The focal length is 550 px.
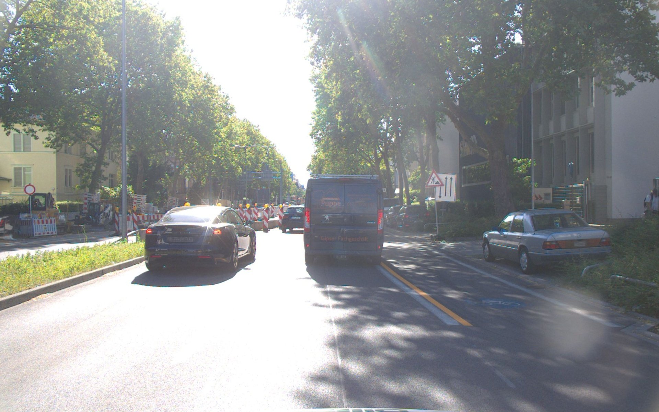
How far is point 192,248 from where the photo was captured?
11380 mm

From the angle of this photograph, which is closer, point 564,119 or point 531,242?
point 531,242

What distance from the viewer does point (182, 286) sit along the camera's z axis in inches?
408

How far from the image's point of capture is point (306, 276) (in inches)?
464

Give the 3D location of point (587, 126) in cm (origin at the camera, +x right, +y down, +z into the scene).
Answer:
(1519, -439, 3334)

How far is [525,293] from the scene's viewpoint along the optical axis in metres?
10.2

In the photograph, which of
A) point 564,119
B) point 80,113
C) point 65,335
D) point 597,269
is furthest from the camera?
point 80,113

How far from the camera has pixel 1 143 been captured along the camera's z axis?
59.3 m

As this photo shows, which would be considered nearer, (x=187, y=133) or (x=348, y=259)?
(x=348, y=259)

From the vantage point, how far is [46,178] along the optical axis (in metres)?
59.5

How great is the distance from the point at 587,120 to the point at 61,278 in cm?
3215

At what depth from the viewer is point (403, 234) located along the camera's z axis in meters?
28.9

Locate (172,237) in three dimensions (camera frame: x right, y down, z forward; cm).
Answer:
(-332, 67, 1134)

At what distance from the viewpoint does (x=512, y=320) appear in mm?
7706

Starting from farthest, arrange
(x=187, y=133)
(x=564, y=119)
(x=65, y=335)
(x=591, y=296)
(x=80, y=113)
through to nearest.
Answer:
(x=187, y=133) > (x=80, y=113) > (x=564, y=119) > (x=591, y=296) > (x=65, y=335)

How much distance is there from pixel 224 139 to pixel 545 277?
6322cm

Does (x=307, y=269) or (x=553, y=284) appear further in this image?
(x=307, y=269)

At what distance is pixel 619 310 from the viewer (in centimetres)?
840

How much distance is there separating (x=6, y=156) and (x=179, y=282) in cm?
5838

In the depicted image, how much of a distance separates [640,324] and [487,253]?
849cm

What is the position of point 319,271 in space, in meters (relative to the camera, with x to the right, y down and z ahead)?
(-0.36, 1.53, 13.03)

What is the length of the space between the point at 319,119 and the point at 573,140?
35.1 metres

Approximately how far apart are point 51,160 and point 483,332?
203 ft
